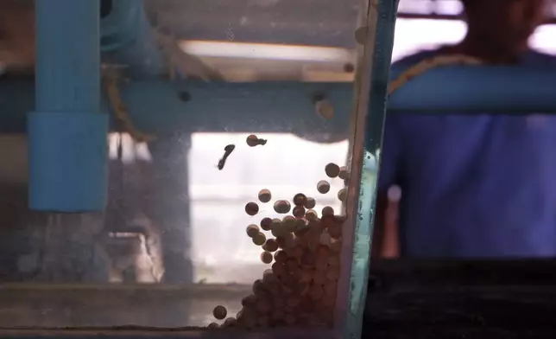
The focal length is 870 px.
Checking: how far is the cluster of eggs @ [294, 262] from my camera right now, in centimeters?
20.2
depth of the surface at [385, 4]
Report lengths in centimeters.
17.6
Checking: how far is the surface at [293, 35] from my camera right now, in centimeters?
23.1
Camera-to-surface at [196, 124] range, in centimeters?
23.4
What's the z-distance of the surface at [10, 86] from the camera, in centimeters?
23.3
If I drew a straight line from the cluster of eggs @ [294, 262] to the surface at [385, 4], how long would it be, in centimeters?
6.3
